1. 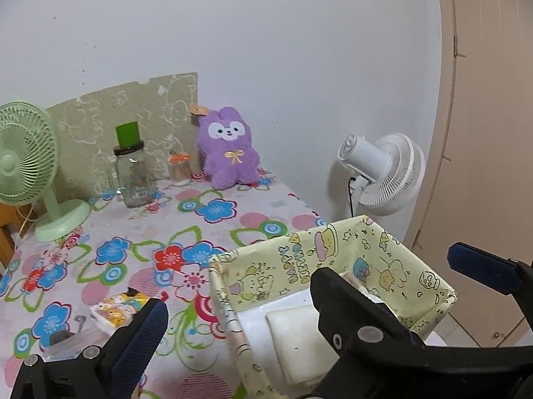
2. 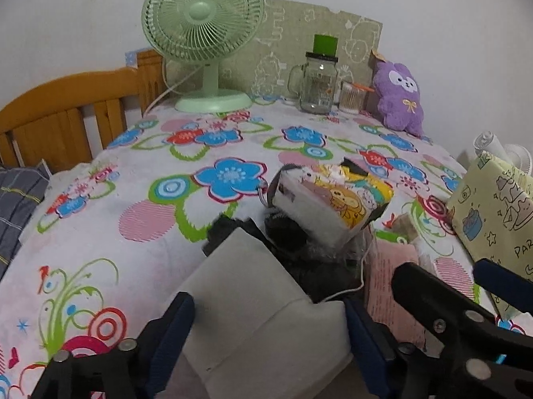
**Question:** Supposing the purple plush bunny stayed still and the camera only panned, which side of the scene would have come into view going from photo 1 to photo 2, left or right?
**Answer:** left

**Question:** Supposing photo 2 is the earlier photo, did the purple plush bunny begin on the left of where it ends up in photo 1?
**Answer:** no

